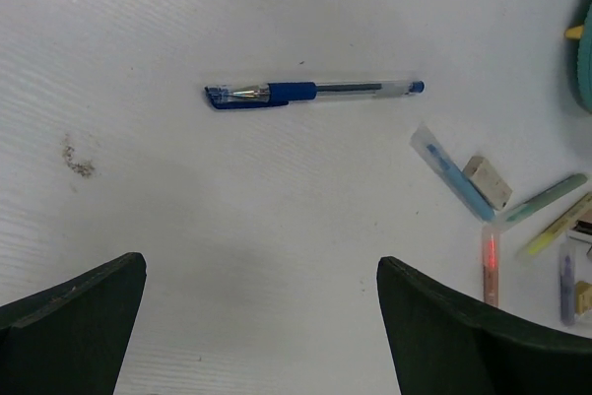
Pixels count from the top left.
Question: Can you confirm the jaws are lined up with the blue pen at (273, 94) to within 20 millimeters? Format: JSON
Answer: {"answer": true}

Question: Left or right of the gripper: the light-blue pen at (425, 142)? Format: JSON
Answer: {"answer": "right"}

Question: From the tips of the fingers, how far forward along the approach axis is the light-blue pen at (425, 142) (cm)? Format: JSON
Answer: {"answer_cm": 13.6}

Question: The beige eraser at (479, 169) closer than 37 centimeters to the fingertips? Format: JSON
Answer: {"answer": true}

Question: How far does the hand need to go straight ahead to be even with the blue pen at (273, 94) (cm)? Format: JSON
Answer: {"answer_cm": 10.9}

